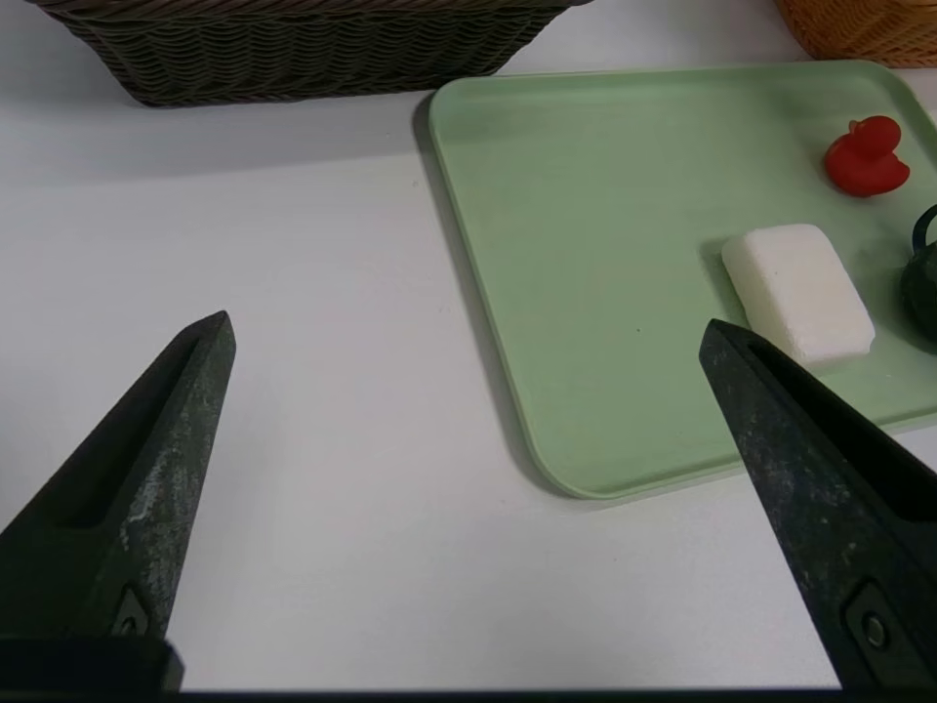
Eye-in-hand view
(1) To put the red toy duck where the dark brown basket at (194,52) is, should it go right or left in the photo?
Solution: left
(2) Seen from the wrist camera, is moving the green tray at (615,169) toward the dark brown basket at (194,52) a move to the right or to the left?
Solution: left
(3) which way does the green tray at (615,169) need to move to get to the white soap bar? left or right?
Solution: right
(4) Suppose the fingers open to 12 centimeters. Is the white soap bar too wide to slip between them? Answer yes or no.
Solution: no
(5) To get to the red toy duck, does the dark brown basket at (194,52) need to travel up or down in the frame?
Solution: down
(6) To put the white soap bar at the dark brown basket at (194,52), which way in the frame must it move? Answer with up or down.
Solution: up
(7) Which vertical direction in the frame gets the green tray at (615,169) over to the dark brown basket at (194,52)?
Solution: up
